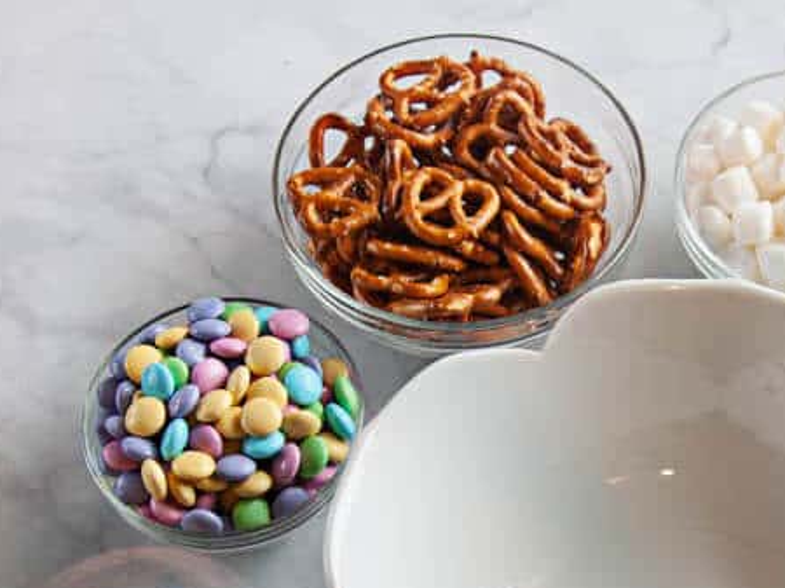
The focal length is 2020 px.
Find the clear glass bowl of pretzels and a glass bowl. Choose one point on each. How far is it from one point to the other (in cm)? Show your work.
Clear glass bowl of pretzels: at (457, 191), depth ≈ 65.9 cm
Glass bowl: at (560, 100), depth ≈ 72.2 cm
Difference across the image ≈ 5.4 cm
Depth difference = 72.2 − 65.9 = 6.3 cm
Straight-line distance = √(difference across the image² + depth difference²) = √(5.4² + 6.3²) = 8.3 cm
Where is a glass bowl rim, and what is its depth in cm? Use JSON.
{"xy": [442, 325], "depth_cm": 64.9}
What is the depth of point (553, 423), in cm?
63.8
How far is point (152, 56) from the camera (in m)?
0.765
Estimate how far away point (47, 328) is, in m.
0.704
